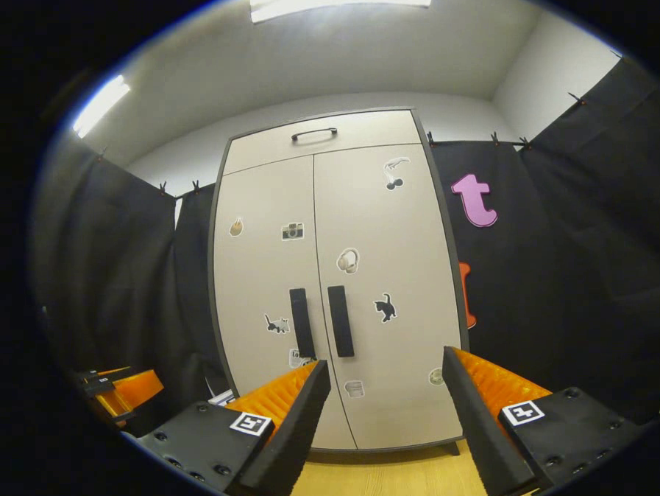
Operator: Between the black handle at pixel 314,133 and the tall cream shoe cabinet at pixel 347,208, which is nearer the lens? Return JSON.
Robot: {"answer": "tall cream shoe cabinet"}
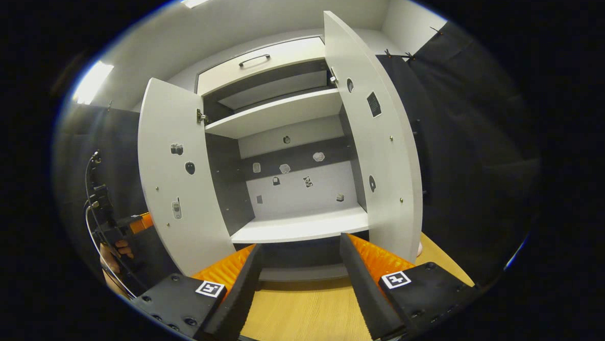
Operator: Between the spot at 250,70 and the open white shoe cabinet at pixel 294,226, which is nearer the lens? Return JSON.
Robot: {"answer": "spot at 250,70"}
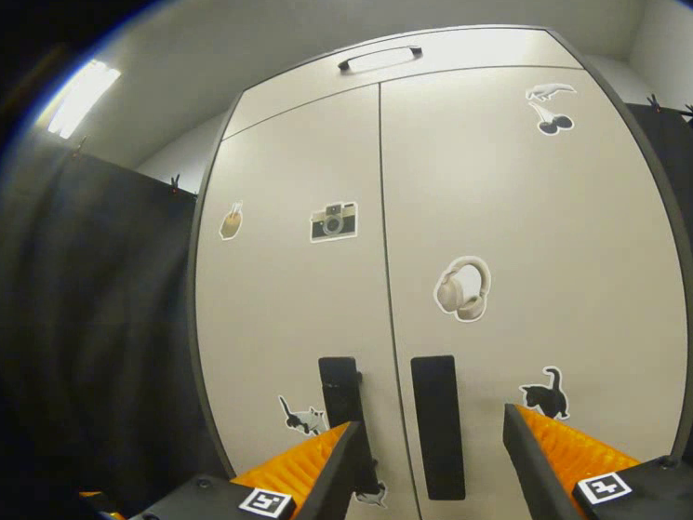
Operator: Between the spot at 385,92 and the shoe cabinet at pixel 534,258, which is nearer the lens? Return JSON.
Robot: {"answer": "shoe cabinet at pixel 534,258"}
